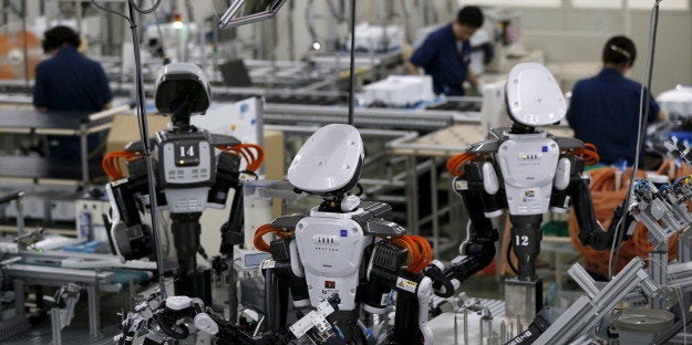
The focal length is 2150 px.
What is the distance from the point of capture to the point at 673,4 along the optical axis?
2185cm

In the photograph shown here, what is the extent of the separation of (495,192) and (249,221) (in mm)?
1306

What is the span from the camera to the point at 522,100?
31.6 feet

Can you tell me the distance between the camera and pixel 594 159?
33.3 feet

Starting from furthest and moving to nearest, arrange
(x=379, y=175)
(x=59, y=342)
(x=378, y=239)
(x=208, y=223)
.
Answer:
(x=379, y=175), (x=208, y=223), (x=59, y=342), (x=378, y=239)

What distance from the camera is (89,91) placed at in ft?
49.2

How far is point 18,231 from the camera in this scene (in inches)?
470

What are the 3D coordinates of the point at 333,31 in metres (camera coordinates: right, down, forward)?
(-0.12, -1.42, 21.52)

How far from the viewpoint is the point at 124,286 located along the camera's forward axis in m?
10.8

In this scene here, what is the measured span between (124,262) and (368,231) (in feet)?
9.24

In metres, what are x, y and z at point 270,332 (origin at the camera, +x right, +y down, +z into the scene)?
(-0.28, 0.60, 8.07)

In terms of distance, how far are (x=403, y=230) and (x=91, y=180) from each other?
5.93 metres

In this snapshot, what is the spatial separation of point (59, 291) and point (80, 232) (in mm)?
2514

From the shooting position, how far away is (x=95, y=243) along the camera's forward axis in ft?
40.0

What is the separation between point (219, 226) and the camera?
1190 centimetres

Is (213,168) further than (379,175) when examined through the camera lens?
No

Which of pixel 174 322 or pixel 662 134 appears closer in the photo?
pixel 174 322

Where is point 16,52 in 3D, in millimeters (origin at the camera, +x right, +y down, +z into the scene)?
(-2892, -1053, 18810)

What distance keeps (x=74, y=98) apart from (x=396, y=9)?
887 centimetres

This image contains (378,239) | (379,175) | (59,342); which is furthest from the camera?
(379,175)

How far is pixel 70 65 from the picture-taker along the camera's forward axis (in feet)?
48.5

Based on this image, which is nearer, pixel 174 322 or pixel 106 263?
pixel 174 322

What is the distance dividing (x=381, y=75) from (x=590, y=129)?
21.6 ft
